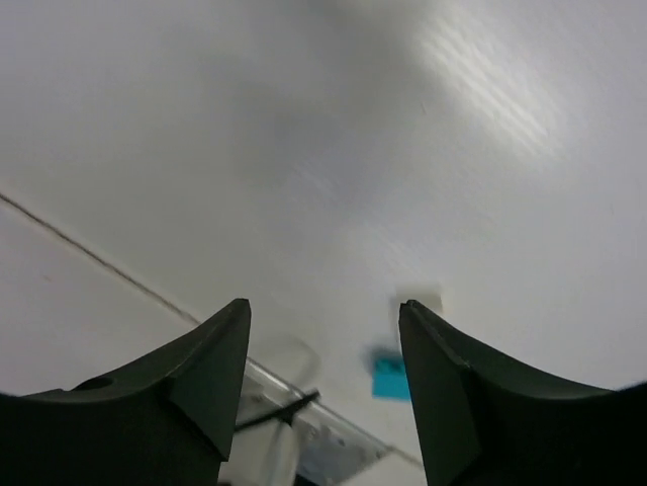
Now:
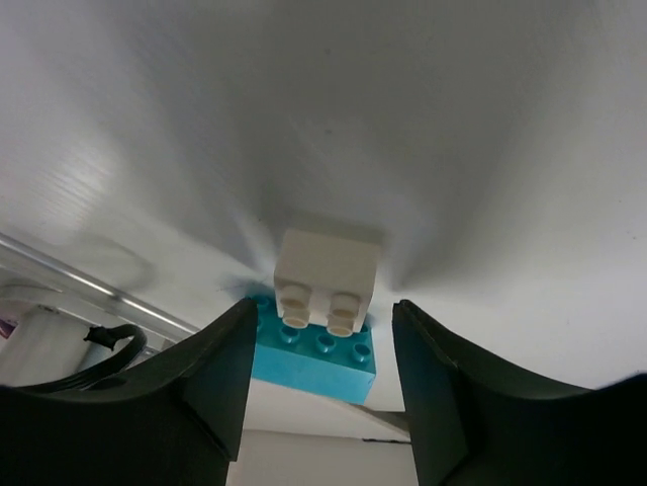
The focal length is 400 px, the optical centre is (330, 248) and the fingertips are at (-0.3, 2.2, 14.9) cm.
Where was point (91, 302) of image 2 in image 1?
[279, 394]
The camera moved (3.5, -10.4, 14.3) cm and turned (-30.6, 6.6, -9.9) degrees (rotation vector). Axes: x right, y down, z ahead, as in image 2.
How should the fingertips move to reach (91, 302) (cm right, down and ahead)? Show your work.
In image 1: (279, 394)
Lens distortion: small
Without the rotation = (279, 394) rotated by (30.6, -6.6, 9.9) degrees = (228, 160)
Disparity in y = 160 - 302 = -142 px
Pixels from centre = 160 - 248 = -88 px
Depth = (focal length * move down - pixels from centre * move ahead) / disparity = (400 * (-10.4) - (-88) * 14.3) / (-142) = (-4160 - (-1258.4)) / (-142) = -2901.6 / (-142) = 20.4 cm
Right of the camera ≈ -12.4 cm
Down from the camera ≈ 2.8 cm
From the fingertips = (right, down, depth) - fingertips = (-12.4, 2.8, 20.4) - (-0.3, 2.2, 14.9) = (-12.1, 0.6, 5.5) cm
Between the fingers? no
